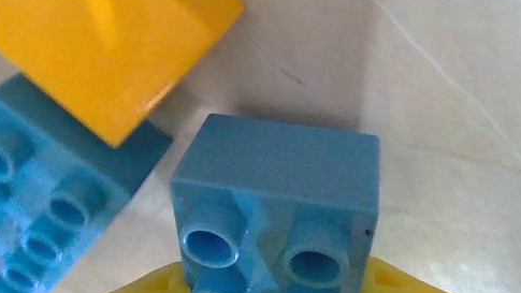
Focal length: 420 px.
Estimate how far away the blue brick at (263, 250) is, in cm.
6.5
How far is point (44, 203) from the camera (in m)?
0.084
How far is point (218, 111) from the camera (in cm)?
8.6
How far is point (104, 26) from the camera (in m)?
0.063
